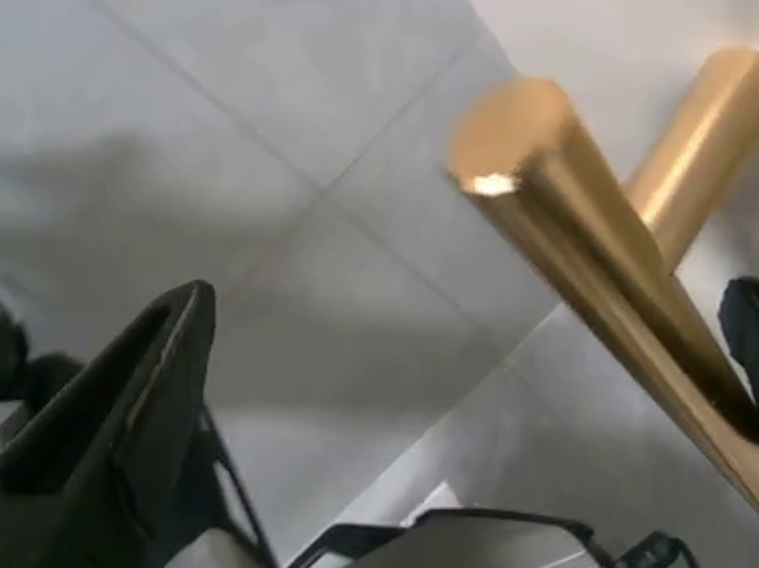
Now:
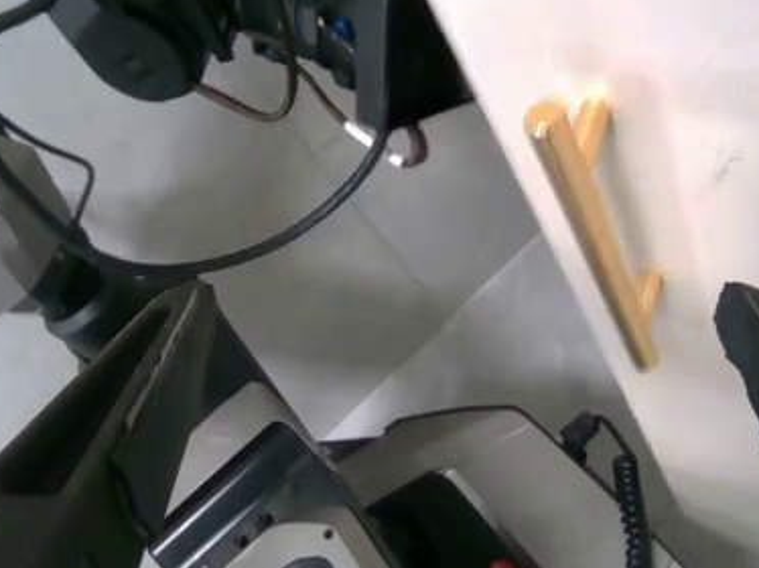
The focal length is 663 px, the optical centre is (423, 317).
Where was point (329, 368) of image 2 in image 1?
[371, 412]
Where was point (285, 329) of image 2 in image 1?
[313, 379]
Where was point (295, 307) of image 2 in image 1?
[322, 356]
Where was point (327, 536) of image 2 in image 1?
out of view
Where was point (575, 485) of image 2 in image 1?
out of view
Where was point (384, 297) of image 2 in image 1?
[429, 335]
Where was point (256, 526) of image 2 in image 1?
out of view
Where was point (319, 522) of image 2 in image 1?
out of view
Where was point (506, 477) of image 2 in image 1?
out of view
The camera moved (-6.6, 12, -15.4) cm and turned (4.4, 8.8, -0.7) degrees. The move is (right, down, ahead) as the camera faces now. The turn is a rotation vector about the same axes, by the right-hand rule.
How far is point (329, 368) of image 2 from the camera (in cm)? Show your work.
In image 1: (371, 412)
Lens distortion: small
Without the rotation = (371, 412) rotated by (-4.4, -8.8, 0.7) degrees = (263, 466)
Shift in y = 466 - 368 = 98 px
Pixels from centre = 466 - 317 = 149 px
Depth = (focal length × move down - pixels from centre × move ahead) / shift = (663 × 12 - 149 × (-15.4)) / 98 = (7956 - (-2294.6)) / 98 = 10250.6 / 98 = 104.6 cm
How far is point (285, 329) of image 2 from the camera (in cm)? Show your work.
In image 1: (313, 379)
Lens distortion: small
Without the rotation = (313, 379) rotated by (-4.4, -8.8, 0.7) degrees = (202, 432)
Shift in y = 432 - 329 = 103 px
Pixels from centre = 432 - 317 = 115 px
Depth = (focal length × move down - pixels from centre × move ahead) / shift = (663 × 12 - 115 × (-15.4)) / 103 = (7956 - (-1771)) / 103 = 9727 / 103 = 94.4 cm
